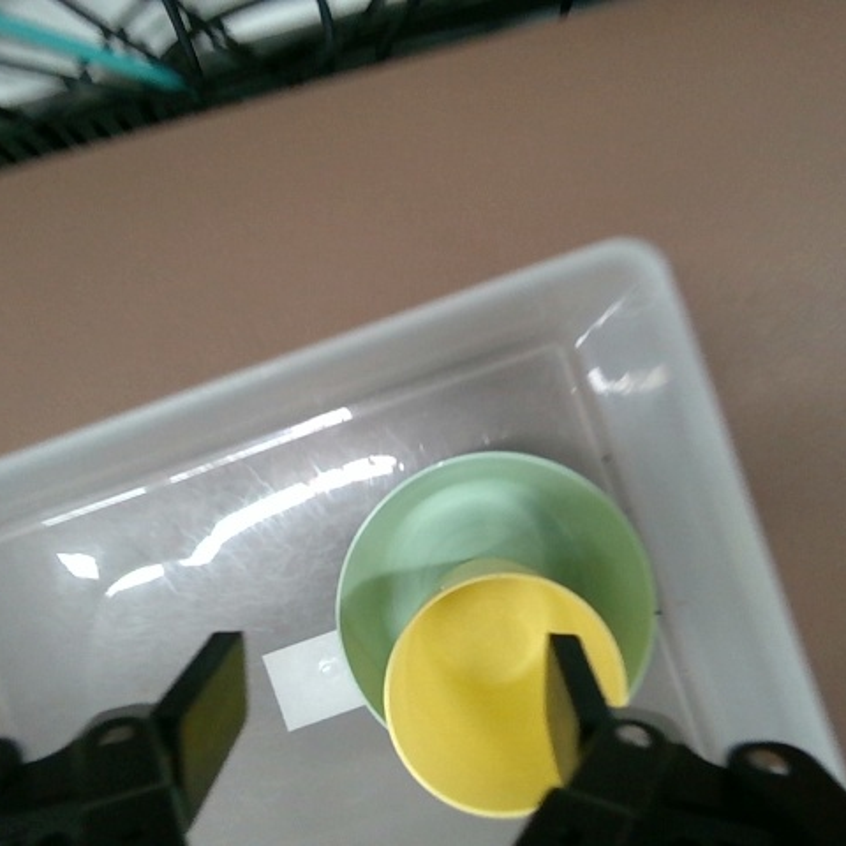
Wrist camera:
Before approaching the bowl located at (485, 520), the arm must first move 3.1 cm to the right and 1.1 cm up.
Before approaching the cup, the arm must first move 2.8 cm to the right and 5.0 cm down.
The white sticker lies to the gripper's left.
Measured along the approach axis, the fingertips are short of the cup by 8.3 cm.
